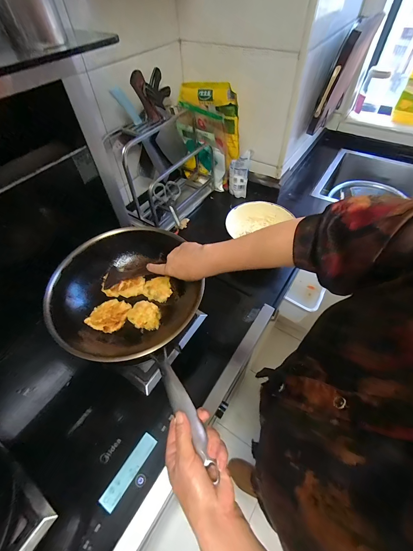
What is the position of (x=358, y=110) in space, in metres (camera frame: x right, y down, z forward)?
(0.685, -0.742, 1.114)

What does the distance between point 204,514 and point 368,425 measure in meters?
0.21

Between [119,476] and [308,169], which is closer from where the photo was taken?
[119,476]

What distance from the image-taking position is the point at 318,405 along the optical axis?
0.26 meters

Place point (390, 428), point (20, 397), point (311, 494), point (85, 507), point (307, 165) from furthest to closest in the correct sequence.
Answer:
point (307, 165), point (20, 397), point (85, 507), point (311, 494), point (390, 428)

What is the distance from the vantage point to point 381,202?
317 millimetres

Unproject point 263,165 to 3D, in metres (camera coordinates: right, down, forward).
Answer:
(0.202, -0.387, 0.875)

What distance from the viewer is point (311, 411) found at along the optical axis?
0.869 feet

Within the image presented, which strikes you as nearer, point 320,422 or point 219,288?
point 320,422

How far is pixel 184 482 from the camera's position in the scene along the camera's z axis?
0.949 feet

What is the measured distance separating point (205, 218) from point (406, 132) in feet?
3.00

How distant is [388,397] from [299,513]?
0.14 metres

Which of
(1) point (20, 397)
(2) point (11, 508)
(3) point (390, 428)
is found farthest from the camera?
(1) point (20, 397)

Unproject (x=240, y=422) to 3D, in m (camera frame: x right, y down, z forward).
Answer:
(0.161, 0.691, 1.168)

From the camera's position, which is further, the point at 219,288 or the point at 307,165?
the point at 307,165

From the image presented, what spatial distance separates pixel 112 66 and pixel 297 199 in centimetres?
67.2

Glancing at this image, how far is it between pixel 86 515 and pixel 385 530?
48.5 cm

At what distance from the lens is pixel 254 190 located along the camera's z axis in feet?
3.03

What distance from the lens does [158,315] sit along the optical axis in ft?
1.85

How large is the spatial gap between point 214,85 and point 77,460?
1.02 metres

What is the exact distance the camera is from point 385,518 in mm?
180

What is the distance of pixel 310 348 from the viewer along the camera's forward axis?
32.2 centimetres

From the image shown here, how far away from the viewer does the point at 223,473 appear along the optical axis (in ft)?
1.03
